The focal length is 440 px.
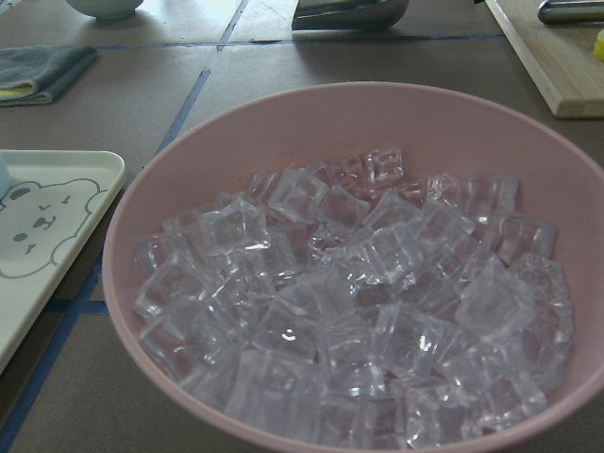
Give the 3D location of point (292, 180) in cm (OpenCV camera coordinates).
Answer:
(-0.6, -2.7, 24.8)

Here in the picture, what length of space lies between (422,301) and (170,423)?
0.135 metres

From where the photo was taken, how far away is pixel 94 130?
0.421 m

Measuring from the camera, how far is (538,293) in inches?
7.31

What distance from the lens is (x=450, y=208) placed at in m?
0.221

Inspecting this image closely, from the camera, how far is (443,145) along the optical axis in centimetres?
24.8

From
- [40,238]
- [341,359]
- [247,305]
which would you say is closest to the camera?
[341,359]

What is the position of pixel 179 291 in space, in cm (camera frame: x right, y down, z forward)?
(-5.2, 2.7, 18.7)

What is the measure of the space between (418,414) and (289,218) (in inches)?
4.71

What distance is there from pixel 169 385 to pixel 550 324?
0.146 meters

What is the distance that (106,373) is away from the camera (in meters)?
0.236

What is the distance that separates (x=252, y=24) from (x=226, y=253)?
1.575ft

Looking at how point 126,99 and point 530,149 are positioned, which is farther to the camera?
point 126,99

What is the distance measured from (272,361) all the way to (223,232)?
7.4 centimetres

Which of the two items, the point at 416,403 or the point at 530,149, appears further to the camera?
the point at 530,149

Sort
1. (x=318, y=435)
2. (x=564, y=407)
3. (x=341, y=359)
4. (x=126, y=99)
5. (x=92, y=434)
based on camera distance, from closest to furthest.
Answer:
(x=564, y=407) < (x=318, y=435) < (x=341, y=359) < (x=92, y=434) < (x=126, y=99)

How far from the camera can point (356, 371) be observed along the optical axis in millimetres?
167

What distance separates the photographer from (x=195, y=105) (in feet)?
1.455

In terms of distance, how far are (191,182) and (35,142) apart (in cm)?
26.9

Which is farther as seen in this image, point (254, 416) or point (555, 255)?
point (555, 255)

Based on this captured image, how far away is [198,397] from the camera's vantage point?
0.152 m

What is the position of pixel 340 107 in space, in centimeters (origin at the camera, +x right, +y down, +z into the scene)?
(2.2, -7.0, 25.2)

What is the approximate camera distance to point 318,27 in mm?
547
